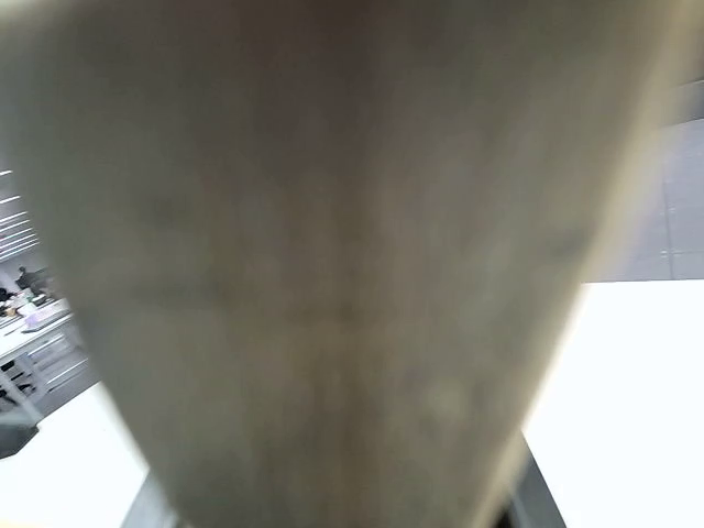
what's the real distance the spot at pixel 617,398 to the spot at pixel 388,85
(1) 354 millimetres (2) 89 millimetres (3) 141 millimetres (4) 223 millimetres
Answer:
(1)
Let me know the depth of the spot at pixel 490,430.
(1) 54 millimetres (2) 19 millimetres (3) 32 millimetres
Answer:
(1)
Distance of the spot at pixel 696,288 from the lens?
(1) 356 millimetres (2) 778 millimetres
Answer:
(1)
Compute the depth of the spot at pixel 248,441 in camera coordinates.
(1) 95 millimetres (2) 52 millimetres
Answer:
(2)
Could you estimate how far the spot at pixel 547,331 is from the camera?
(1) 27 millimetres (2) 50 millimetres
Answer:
(2)
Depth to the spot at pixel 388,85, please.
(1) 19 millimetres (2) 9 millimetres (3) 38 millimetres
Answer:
(3)
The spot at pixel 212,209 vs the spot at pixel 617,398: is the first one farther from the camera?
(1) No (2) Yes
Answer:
(1)
